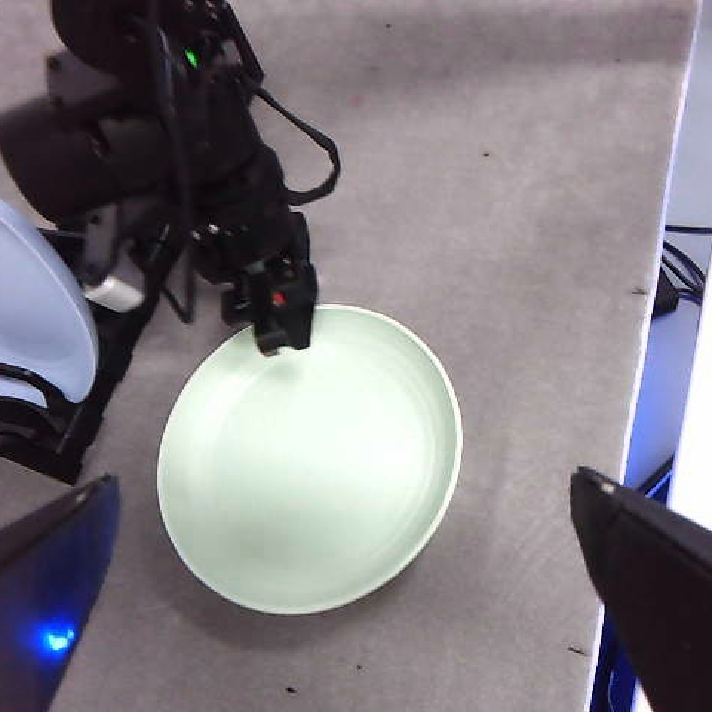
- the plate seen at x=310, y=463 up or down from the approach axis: Down.
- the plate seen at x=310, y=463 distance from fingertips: 31.0 cm.
